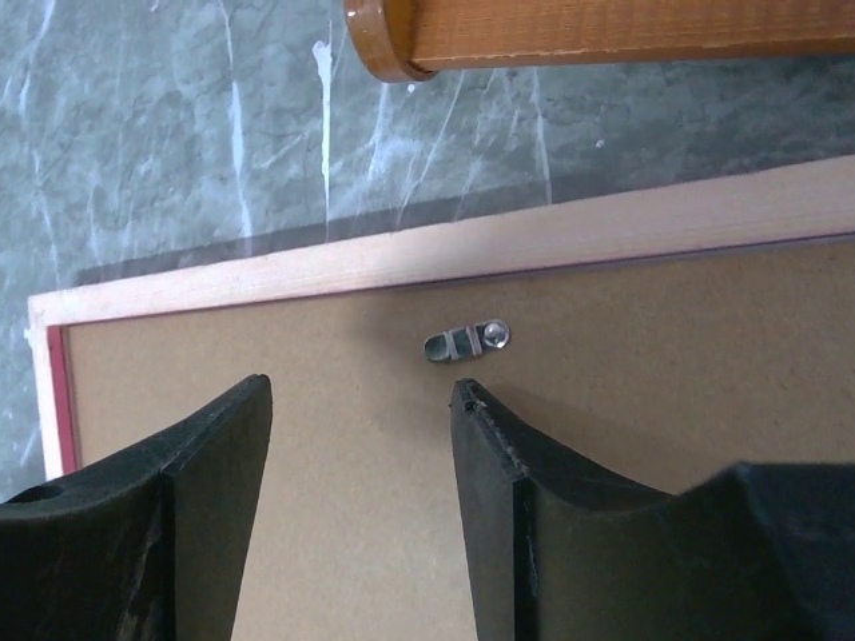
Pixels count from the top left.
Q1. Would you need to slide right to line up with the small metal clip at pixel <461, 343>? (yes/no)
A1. yes

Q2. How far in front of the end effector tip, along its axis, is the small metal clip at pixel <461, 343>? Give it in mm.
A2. 15 millimeters

